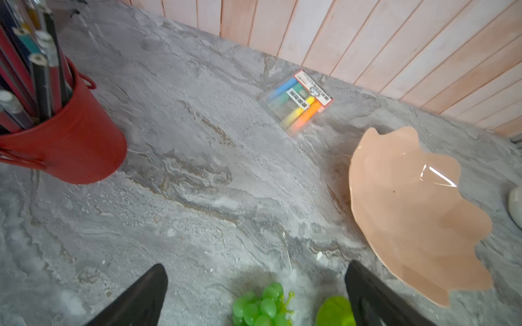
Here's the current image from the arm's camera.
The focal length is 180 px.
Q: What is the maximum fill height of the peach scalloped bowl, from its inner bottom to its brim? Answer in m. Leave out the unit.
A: 0.06
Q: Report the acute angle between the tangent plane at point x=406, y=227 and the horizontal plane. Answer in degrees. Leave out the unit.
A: 16
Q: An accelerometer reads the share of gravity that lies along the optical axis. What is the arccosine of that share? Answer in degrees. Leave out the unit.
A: 28
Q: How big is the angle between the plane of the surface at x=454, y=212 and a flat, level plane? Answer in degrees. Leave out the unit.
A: 53
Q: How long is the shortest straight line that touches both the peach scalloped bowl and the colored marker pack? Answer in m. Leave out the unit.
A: 0.08
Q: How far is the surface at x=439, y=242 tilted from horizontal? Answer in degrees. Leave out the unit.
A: 37
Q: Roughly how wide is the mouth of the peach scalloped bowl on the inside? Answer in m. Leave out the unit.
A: 0.23
